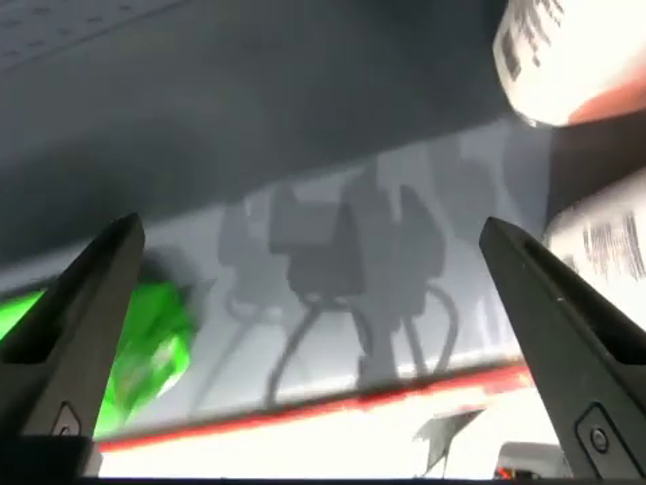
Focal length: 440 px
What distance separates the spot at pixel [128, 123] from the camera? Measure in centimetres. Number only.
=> 32.1
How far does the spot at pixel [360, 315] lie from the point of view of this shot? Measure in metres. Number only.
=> 0.273
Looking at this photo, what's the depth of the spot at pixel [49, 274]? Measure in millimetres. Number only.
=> 308
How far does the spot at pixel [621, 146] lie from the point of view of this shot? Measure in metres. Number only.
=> 0.274
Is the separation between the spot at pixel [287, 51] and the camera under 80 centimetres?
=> Yep.
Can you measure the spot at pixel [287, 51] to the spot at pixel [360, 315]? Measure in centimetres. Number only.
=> 18.6
